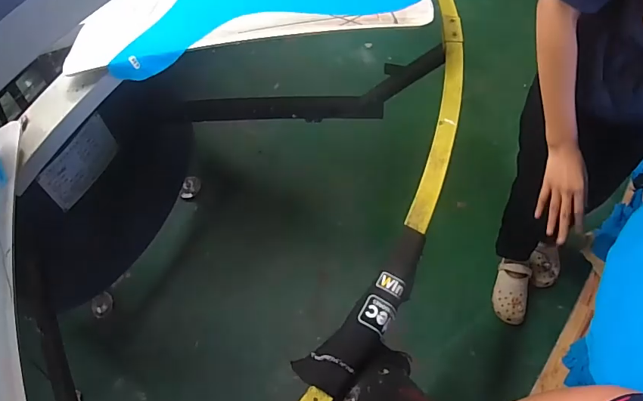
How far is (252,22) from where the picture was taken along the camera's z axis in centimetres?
88.6

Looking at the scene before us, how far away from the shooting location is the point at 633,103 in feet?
2.26

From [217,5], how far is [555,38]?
72.5cm

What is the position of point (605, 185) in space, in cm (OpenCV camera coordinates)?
(64.4, -4.0, 91.9)

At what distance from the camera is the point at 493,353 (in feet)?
4.27

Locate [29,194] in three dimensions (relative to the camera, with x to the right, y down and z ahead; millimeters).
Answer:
(-934, -28, 1252)

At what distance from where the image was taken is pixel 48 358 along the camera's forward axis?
0.98 m

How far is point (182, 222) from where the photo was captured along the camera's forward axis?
5.317 ft

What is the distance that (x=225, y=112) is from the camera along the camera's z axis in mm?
1298

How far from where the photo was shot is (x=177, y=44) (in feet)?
3.00

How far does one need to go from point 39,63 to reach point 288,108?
1162mm

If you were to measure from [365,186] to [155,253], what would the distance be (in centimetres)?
78.3

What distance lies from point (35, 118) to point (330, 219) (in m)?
0.99

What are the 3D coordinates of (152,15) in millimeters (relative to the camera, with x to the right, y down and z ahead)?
(-426, -435, 1004)

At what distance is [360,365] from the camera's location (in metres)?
0.68

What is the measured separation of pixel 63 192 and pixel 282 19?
738 mm

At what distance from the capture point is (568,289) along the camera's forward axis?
1.32m
